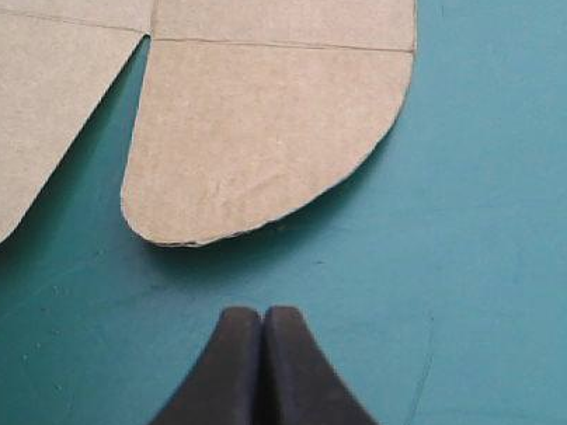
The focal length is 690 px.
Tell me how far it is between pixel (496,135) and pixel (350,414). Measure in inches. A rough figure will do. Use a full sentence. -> From pixel (496,135) to pixel (350,414) it is 6 in.
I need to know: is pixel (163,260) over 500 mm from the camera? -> No.
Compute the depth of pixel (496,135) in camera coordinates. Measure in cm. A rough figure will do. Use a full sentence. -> In camera coordinates, pixel (496,135) has a depth of 21 cm.
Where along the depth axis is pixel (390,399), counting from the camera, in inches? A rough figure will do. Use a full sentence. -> From where the picture was taken, pixel (390,399) is about 7 in away.
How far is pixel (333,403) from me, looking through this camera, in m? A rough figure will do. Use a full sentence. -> Along the camera's viewing axis, pixel (333,403) is 0.09 m out.
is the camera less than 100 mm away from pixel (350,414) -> Yes.
